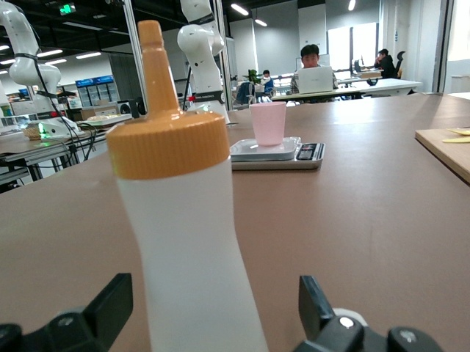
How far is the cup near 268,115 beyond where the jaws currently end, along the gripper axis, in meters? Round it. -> The cup near 268,115: 0.41 meters.
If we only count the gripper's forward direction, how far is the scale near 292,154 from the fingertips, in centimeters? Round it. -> It's 39 centimeters.
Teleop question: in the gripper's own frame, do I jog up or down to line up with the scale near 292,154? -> Move up.
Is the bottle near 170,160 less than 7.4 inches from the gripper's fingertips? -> yes
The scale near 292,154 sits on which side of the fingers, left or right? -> Right, that's it.
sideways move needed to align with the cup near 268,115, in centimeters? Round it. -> Maybe 8 centimeters right.
